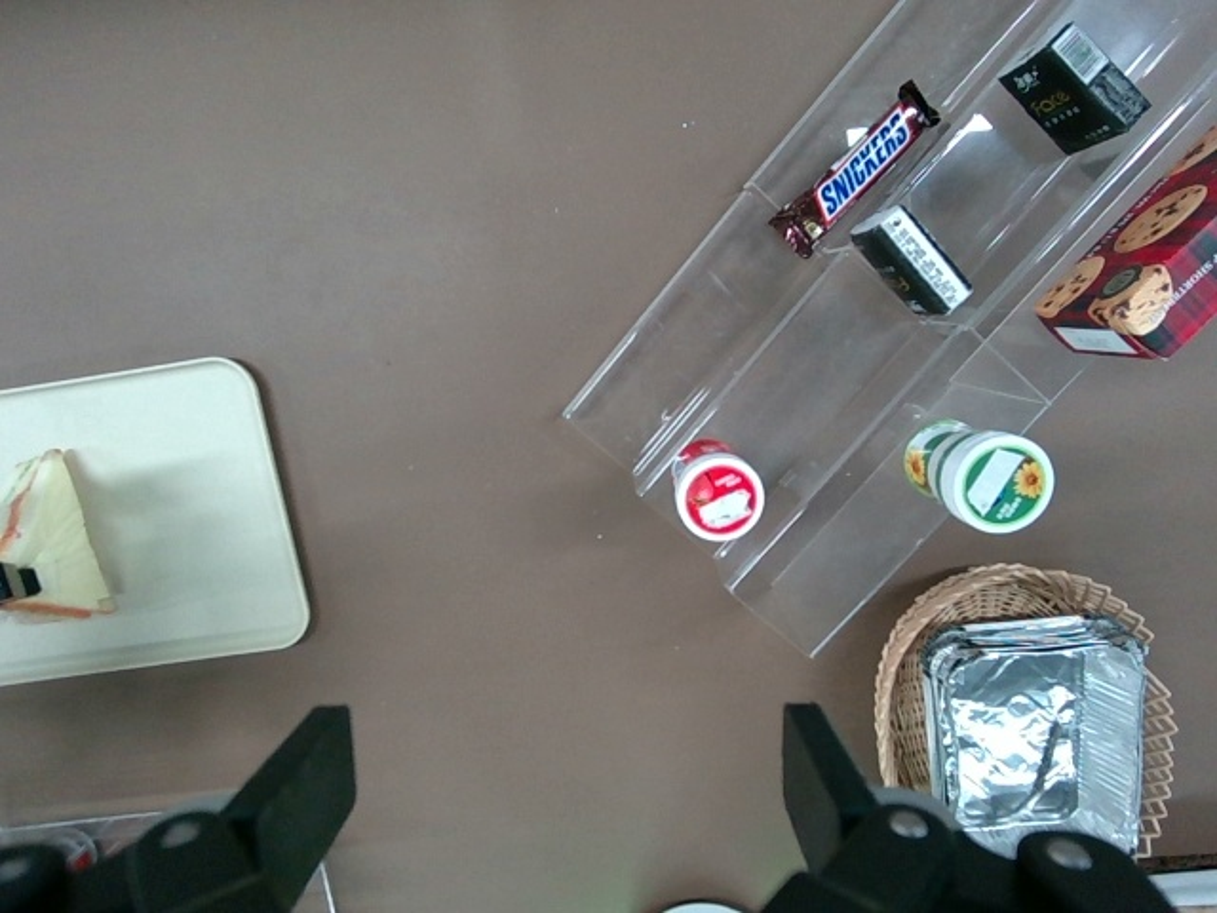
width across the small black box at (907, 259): 0.036 m.
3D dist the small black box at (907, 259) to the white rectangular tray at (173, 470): 0.584 m.
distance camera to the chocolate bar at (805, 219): 0.504 m.
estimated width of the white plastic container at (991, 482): 0.046 m.
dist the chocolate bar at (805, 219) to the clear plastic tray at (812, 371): 0.140 m.
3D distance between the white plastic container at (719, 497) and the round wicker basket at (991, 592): 0.345 m.
